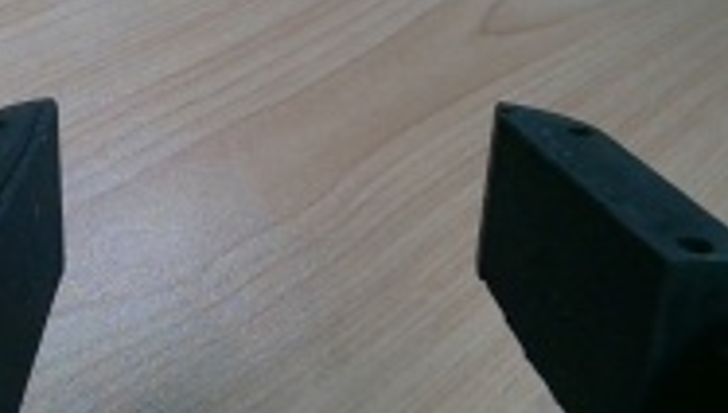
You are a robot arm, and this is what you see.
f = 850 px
Prompt: Could you check if point [698, 13] is closer to the camera than 18 cm?
[A] No [B] Yes
Response: A

Prompt: distance camera point [60, 337]
[A] 6 cm [B] 13 cm
Response: B

Prompt: How far back from the lens is point [652, 21]?
[A] 44 cm [B] 22 cm
Response: B

Prompt: Give me the range from the camera to point [223, 181].
[A] 8 cm [B] 4 cm [C] 15 cm
Response: C

